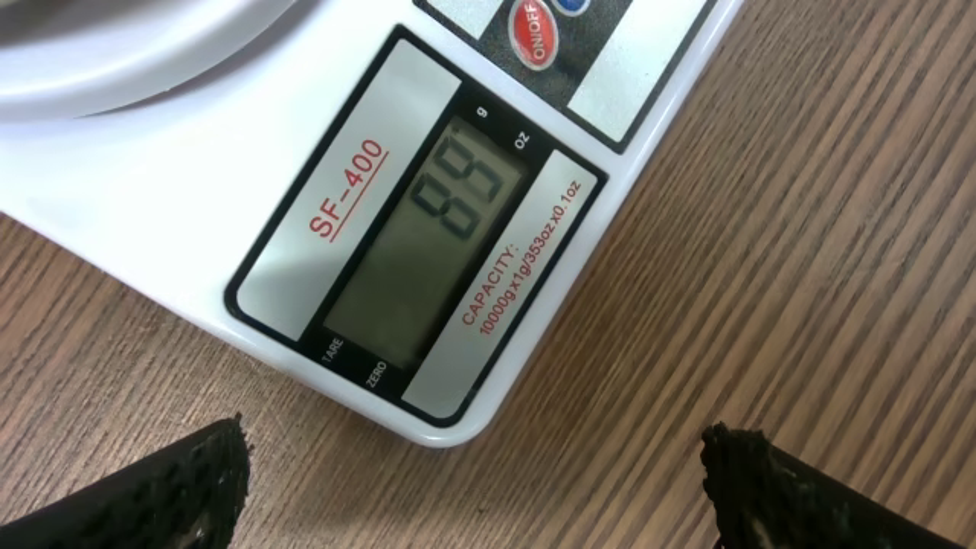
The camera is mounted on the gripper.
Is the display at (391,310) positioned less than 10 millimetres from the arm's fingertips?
No.
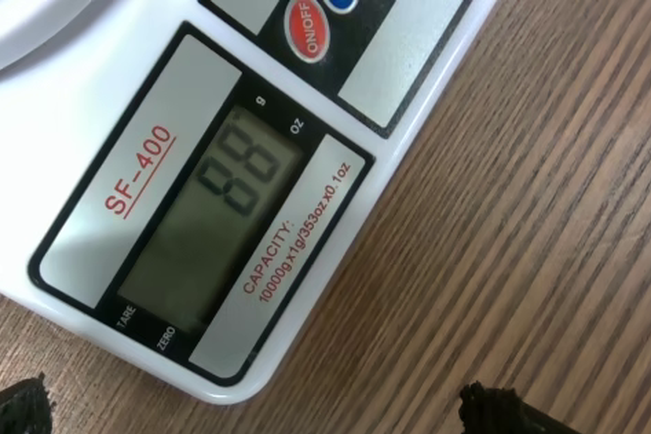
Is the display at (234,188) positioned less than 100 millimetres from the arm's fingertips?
Yes.
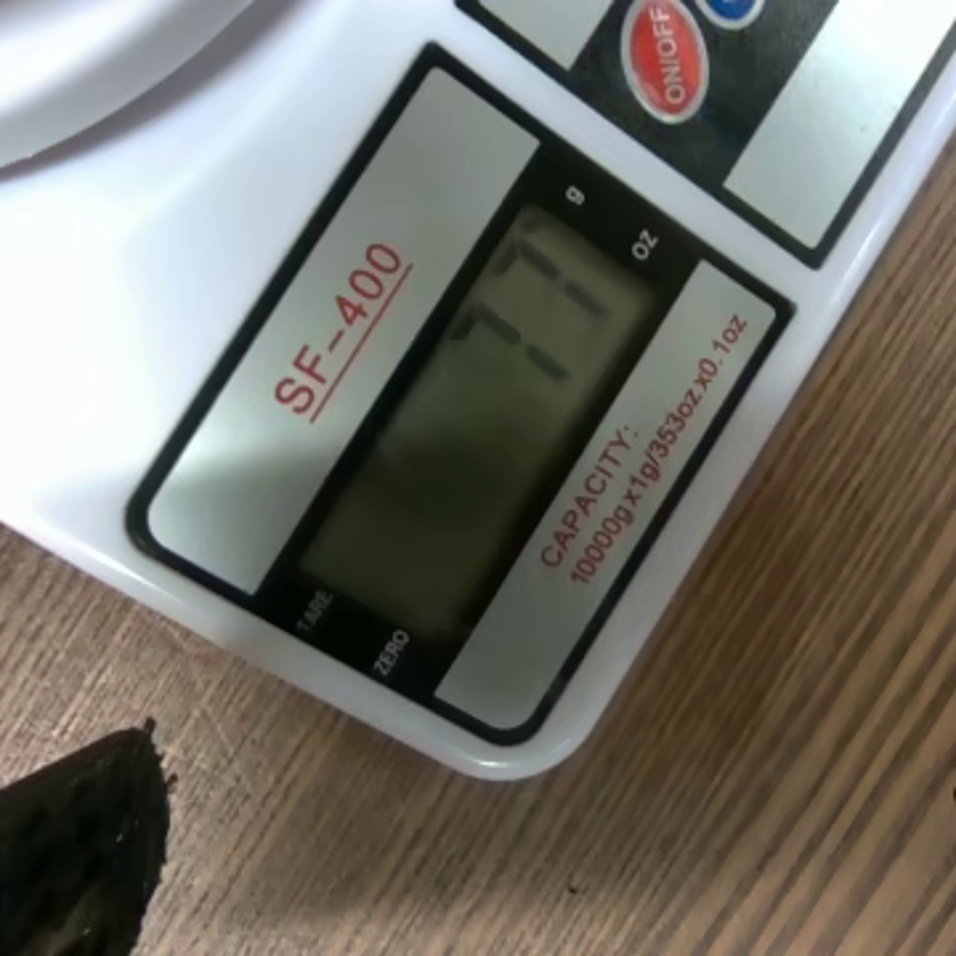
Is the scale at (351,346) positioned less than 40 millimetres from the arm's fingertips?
No.
